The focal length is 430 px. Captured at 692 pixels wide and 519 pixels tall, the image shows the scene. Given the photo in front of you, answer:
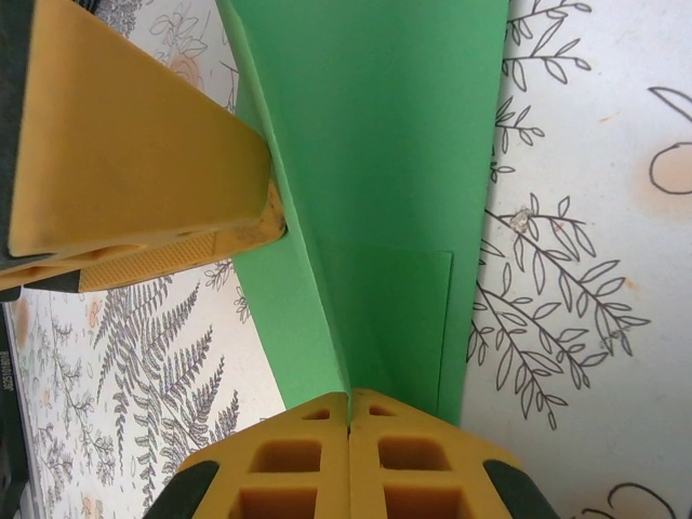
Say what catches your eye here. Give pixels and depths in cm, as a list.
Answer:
- paper (378, 162): 10.1 cm

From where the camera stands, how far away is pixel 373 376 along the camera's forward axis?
0.322 ft

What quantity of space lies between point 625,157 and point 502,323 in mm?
35

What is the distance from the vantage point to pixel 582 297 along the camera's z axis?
71 millimetres

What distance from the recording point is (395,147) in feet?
0.32

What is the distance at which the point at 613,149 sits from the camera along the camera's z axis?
69 mm

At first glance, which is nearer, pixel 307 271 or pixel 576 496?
pixel 576 496

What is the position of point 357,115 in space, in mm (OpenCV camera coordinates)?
(3, -36, 107)

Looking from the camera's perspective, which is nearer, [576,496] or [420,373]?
[576,496]

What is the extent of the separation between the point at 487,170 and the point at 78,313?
0.25 m

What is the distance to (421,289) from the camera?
9.1 cm

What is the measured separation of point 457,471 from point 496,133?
61mm

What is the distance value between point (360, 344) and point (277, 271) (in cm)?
3.7

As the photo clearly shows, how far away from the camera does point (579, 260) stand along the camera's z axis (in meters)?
0.07

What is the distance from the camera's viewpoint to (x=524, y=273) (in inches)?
3.05

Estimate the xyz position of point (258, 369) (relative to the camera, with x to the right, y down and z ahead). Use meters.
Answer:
(-0.026, 0.033, 0.128)

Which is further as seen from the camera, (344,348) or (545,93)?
(344,348)

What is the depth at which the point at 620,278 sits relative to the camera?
6.7 cm
